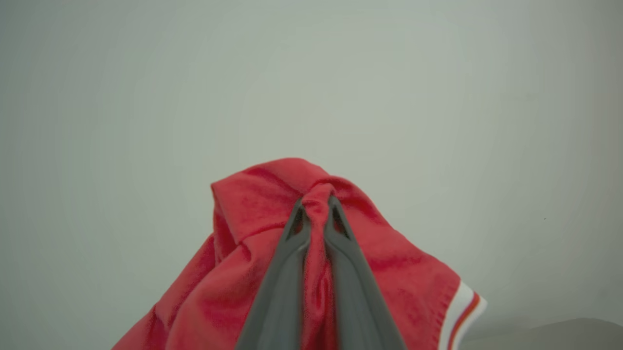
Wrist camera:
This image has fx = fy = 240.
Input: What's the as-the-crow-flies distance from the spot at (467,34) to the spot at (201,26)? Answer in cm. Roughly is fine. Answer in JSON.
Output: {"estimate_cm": 55}
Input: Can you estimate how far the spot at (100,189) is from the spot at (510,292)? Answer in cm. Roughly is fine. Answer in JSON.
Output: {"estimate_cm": 101}
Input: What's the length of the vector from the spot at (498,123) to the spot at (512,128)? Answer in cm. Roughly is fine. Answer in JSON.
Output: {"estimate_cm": 4}
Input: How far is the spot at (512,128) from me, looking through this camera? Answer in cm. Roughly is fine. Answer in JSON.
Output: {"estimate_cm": 55}
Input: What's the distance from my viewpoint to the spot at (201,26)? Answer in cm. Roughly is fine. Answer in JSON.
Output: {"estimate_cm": 43}
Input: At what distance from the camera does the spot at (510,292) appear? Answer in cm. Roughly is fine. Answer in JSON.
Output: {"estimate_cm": 62}
